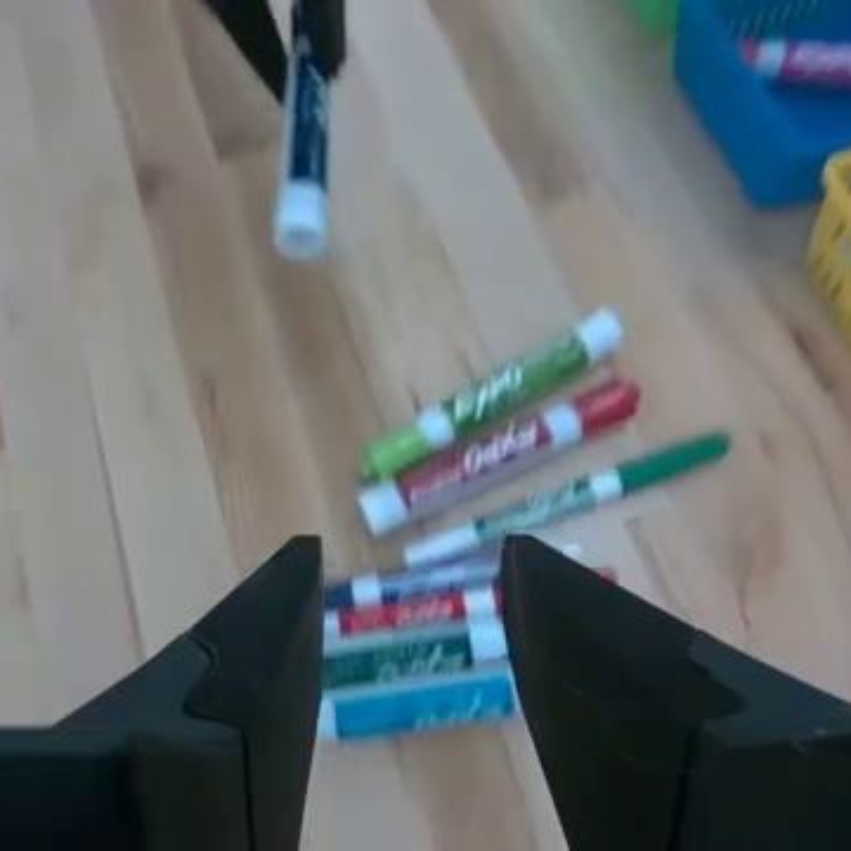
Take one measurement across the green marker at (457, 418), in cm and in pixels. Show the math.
True size: about 12.2 cm
Opposite edges: (365, 472), (621, 324)
Size in the image = sqrt((621 - 365)^2 + (472 - 324)^2) = 296 px
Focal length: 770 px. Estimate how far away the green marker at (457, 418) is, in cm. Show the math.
Depth = focal length * true size / size in the image = 770 * 12.2 / 296 = 31.7 cm
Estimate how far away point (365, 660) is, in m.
0.286
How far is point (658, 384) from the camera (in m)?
0.323
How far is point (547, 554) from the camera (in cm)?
9.7
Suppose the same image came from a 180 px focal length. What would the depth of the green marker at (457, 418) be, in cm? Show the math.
Depth = focal length * true size / size in the image = 180 * 12.2 / 296 = 7.4 cm
